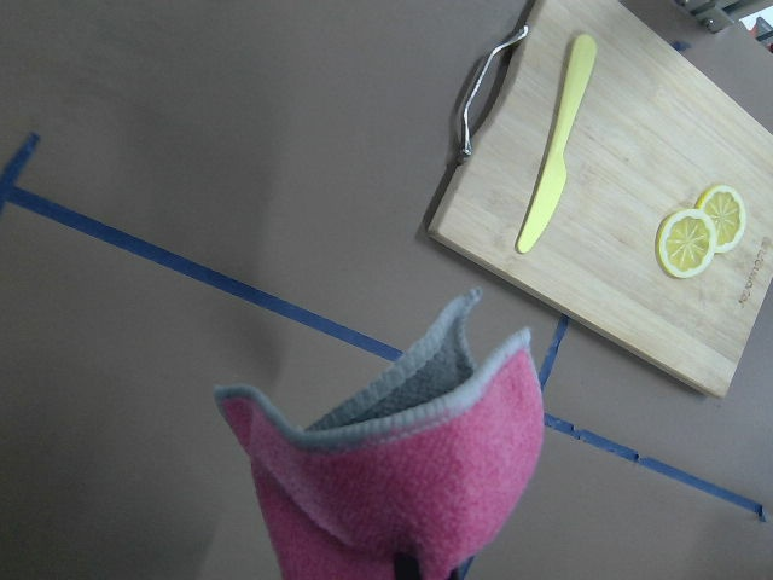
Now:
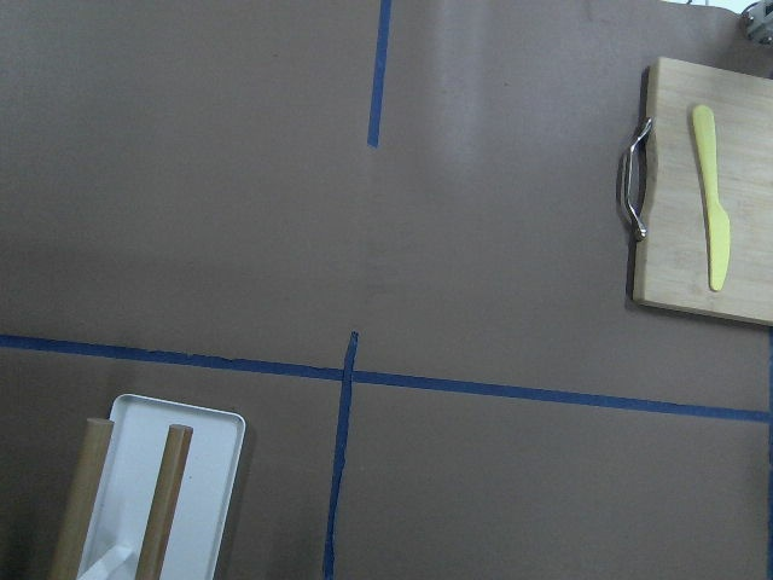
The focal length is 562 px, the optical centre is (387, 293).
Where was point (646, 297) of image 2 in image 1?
[440, 231]
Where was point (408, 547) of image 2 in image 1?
[21, 441]
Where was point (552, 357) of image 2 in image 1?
[305, 263]
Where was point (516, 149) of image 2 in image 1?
out of view
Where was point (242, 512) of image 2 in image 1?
out of view
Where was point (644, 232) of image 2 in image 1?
[468, 155]
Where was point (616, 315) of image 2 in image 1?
[401, 242]
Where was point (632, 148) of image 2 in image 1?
[494, 51]
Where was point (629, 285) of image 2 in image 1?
[430, 213]
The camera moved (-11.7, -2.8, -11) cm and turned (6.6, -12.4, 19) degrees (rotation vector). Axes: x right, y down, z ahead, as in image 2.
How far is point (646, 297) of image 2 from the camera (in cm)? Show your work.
In image 1: (440, 231)
Lens distortion: small
Corrected for the turn = (440, 231) rotated by (-6.6, 12.4, -19) degrees = (551, 259)
Shift in x = 551 - 646 = -95 px
Pixels from centre = 551 - 387 = 164 px
Depth = (focal length * move right - pixels from centre * move ahead) / shift = (562 * (-11.7) - 164 * (-11)) / (-95) = (-6575.4 - (-1804)) / (-95) = -4771.4 / (-95) = 50.2 cm
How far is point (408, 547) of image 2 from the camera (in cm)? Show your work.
In image 1: (21, 441)
Lens distortion: small
Corrected for the turn = (21, 441) rotated by (-6.6, 12.4, -19) degrees = (233, 581)
Shift in x = 233 - 408 = -175 px
Pixels from centre = 233 - 387 = -154 px
Depth = (focal length * move right - pixels from centre * move ahead) / shift = (562 * (-11.7) - (-154) * (-11)) / (-175) = (-6575.4 - 1694) / (-175) = -8269.4 / (-175) = 47.3 cm
